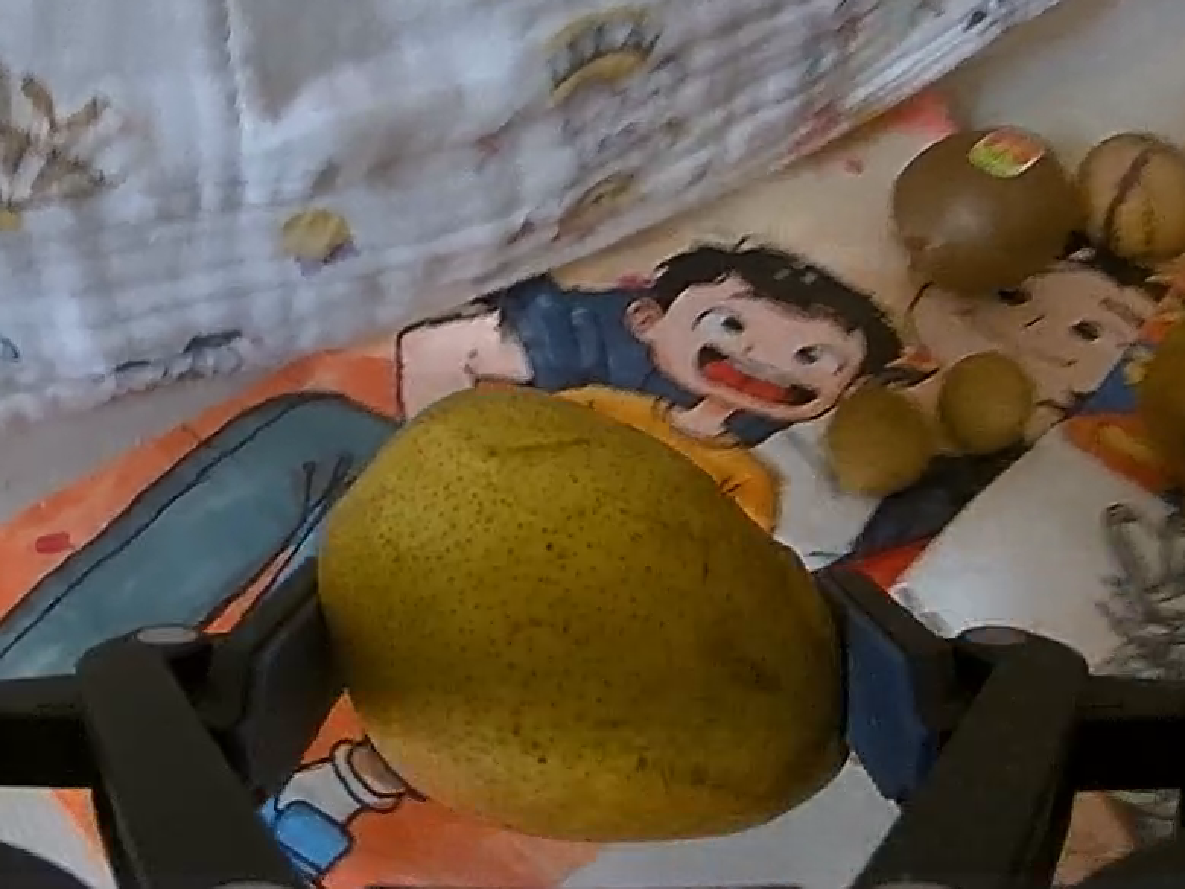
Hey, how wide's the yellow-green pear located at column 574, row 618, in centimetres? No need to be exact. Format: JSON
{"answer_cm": 6}
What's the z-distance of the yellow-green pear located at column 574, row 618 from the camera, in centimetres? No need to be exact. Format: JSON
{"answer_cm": 11}
